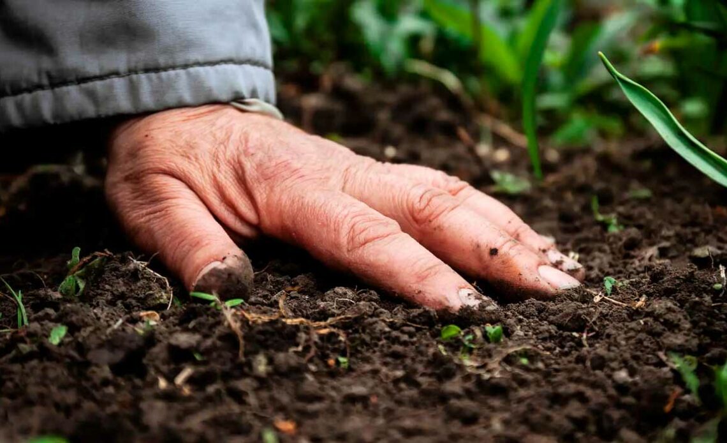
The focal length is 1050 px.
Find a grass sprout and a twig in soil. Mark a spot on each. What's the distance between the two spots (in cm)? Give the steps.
Grass sprout: at (80, 272), depth: about 38.4 cm
Twig in soil: at (301, 322), depth: about 35.3 cm
Gap across the image: about 8.4 cm
Depth gap = 38.4 - 35.3 = 3.1 cm
Straight-line distance = sqrt(gap across the image^2 + depth gap^2) = sqrt(8.4^2 + 3.1^2) = 9.0 cm
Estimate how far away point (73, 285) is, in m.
0.38
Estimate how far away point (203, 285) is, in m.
0.36
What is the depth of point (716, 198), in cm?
48.4
